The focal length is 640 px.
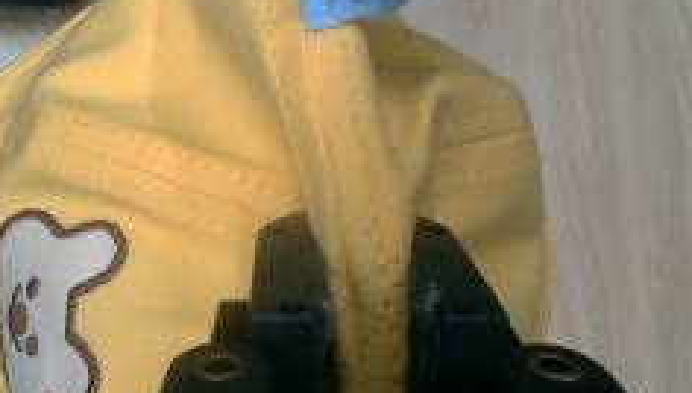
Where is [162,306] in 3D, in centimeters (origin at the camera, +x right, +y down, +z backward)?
(-3.4, 2.1, -11.6)

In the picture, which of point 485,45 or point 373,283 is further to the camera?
point 485,45

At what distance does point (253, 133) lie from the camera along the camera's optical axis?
0.117 metres

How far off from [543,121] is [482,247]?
0.348 metres

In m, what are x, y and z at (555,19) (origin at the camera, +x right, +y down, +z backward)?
(0.153, -0.130, -0.495)

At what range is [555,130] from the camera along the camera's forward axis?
47.5cm

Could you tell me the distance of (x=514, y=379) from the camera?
0.233 feet

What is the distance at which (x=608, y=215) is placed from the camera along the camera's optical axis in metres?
0.470

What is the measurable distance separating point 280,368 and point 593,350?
41.7 centimetres

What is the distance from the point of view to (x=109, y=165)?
125mm

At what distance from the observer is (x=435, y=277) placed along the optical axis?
0.287 feet

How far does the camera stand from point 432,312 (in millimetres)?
81

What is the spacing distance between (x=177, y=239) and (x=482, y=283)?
6.0 centimetres

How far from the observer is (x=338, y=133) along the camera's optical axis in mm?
93

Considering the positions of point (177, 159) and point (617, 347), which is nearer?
point (177, 159)

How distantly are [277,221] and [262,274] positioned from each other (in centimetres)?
2.7

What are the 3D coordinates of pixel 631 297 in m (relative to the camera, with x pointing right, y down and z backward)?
(0.199, 0.072, -0.461)

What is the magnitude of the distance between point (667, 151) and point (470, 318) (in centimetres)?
47.2

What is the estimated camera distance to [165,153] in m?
0.122

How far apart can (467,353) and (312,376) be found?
1.9cm

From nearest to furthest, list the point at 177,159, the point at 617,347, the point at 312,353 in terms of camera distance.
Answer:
the point at 312,353
the point at 177,159
the point at 617,347

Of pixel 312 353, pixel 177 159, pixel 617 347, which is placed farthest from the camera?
pixel 617 347

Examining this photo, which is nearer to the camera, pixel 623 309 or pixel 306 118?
pixel 306 118
